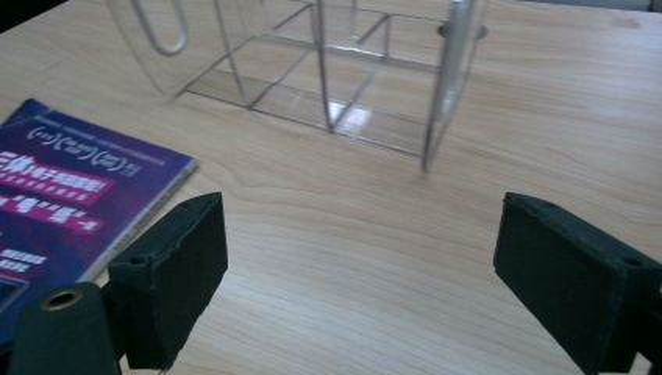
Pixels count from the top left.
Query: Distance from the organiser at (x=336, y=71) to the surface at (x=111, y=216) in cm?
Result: 22.3
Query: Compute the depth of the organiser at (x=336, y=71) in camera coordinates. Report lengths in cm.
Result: 32.4
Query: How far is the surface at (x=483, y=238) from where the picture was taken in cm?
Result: 20.1
